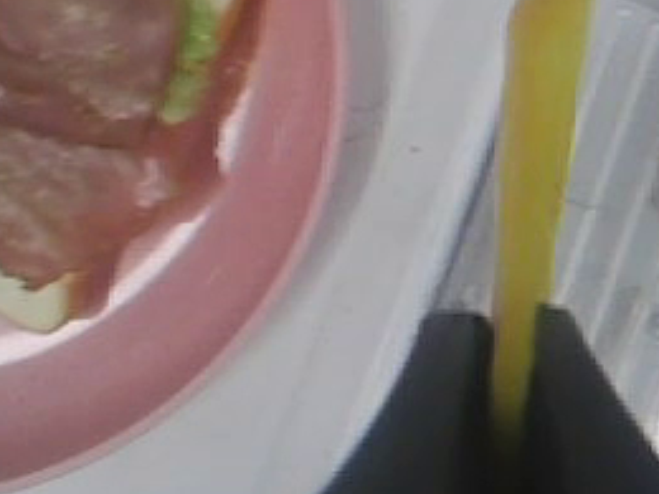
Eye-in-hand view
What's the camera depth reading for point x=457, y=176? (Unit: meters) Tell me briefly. Somewhere near 0.336 m.
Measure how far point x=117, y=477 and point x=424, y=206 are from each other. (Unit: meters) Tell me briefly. Roughly 0.103 m.
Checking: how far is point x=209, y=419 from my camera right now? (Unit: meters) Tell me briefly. 0.344 m from the camera.
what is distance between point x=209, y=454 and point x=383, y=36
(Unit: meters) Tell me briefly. About 0.117 m, straight-line.
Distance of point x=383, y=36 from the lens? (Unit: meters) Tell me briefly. 0.332 m, roughly.
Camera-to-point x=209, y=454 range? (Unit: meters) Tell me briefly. 0.345 m from the camera.
